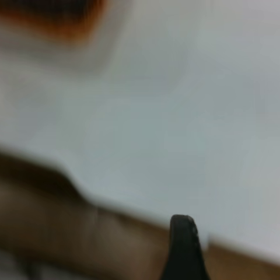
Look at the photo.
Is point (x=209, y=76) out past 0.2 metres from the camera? yes
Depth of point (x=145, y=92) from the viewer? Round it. about 0.46 metres
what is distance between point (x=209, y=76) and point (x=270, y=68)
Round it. about 0.08 metres
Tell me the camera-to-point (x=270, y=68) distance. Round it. about 0.46 metres
